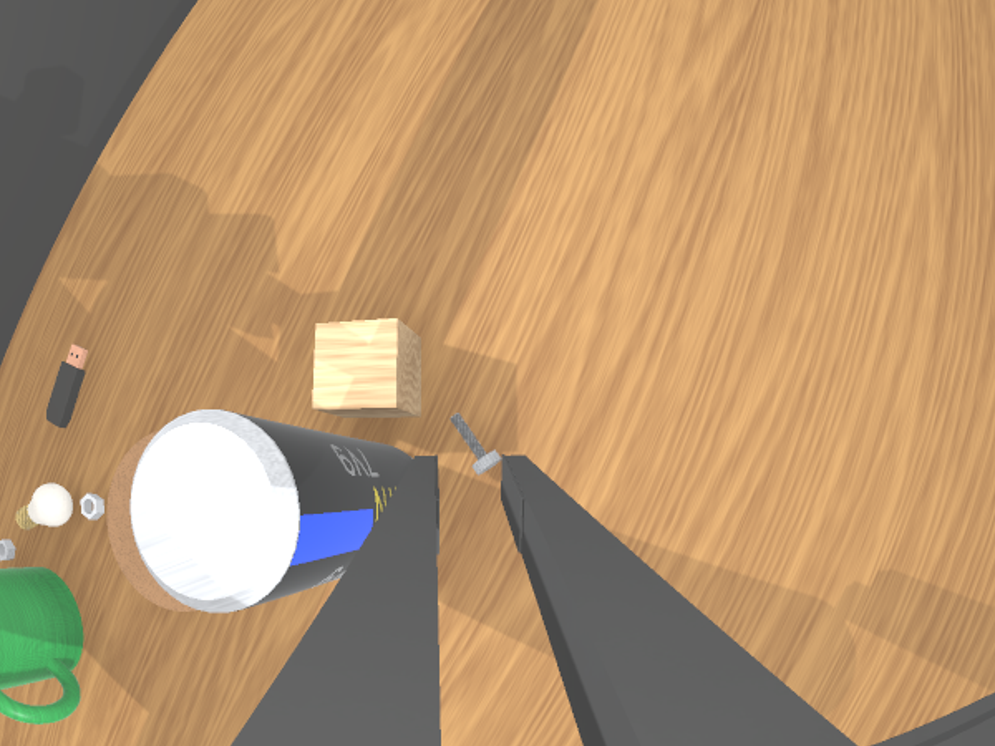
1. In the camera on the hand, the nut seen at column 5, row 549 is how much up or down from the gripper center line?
Down 11.2 cm.
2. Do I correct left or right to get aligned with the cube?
Left.
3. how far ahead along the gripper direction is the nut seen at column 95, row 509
13.8 cm.
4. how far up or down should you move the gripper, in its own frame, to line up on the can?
Down 0.3 cm.
